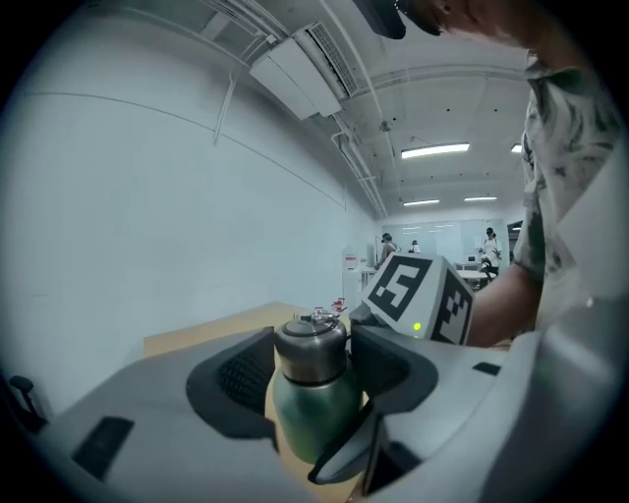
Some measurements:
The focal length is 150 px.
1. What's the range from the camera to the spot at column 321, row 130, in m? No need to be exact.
About 2.27 m from the camera.
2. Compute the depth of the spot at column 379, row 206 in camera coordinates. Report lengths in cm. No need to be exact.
Around 481 cm.
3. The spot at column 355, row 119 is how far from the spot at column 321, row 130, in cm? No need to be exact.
Roughly 81 cm.
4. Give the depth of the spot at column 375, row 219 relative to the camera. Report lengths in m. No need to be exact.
Roughly 6.09 m from the viewpoint.
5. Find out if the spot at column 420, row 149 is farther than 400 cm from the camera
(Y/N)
N.
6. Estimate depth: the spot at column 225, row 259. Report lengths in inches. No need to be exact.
Close to 40 in.
